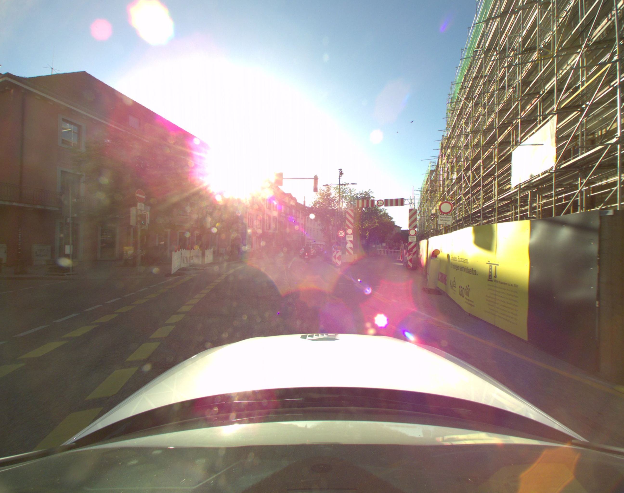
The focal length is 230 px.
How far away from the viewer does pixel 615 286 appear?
2.75 meters

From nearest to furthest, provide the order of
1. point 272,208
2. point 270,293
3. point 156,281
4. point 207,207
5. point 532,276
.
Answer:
point 532,276, point 270,293, point 156,281, point 207,207, point 272,208

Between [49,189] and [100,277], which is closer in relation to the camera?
[100,277]

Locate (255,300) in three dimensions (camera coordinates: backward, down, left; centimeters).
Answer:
(-617, 145, 160)

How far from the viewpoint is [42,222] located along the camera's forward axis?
1555cm

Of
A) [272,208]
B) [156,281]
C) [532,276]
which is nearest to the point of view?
[532,276]

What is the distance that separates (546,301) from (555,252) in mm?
737

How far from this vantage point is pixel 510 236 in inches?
163

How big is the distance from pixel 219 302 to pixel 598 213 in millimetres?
6916

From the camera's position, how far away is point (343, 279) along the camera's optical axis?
1021 centimetres

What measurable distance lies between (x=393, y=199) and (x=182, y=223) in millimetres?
22350

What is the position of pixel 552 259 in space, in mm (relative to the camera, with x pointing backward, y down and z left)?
(-3369, 202, -3412)

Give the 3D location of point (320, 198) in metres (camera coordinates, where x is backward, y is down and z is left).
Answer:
(-35.78, -7.10, -0.63)

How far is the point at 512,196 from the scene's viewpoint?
12.4 metres

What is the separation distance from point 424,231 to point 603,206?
39739mm

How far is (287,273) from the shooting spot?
480 inches

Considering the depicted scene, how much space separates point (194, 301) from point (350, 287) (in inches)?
191

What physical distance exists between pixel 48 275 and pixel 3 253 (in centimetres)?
745

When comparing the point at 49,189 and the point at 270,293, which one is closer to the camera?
the point at 270,293

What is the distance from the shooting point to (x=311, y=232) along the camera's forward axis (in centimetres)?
6510

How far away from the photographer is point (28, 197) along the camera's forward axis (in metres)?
14.9

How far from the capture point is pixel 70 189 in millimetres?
16986

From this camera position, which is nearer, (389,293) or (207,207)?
(389,293)
